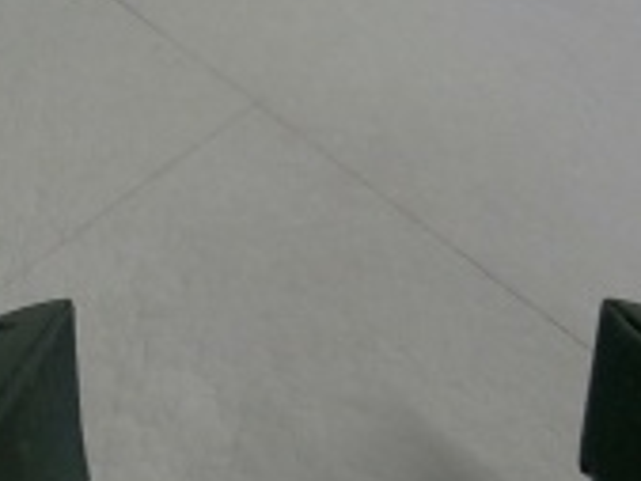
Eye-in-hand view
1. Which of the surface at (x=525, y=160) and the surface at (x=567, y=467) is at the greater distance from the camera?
The surface at (x=525, y=160).
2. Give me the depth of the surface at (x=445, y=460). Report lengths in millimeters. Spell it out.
One hundred twenty-nine millimetres.
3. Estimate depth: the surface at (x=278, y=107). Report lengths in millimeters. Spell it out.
One hundred sixty-nine millimetres.
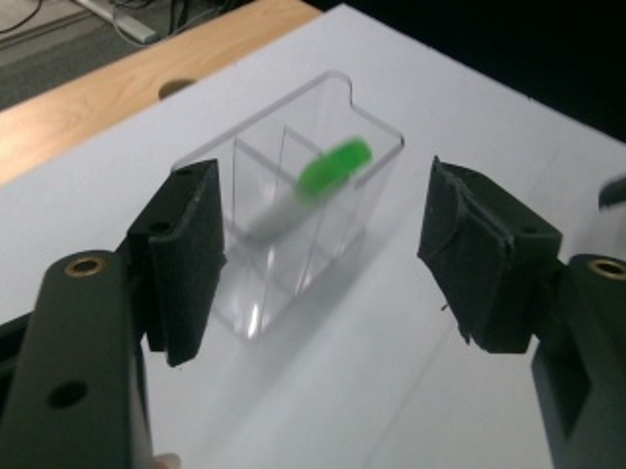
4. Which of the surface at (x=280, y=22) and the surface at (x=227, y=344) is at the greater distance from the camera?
The surface at (x=280, y=22).
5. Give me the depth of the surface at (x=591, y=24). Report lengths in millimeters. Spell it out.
Five hundred seventy-one millimetres.
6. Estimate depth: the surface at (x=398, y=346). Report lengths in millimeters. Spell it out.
Two hundred sixty-six millimetres.
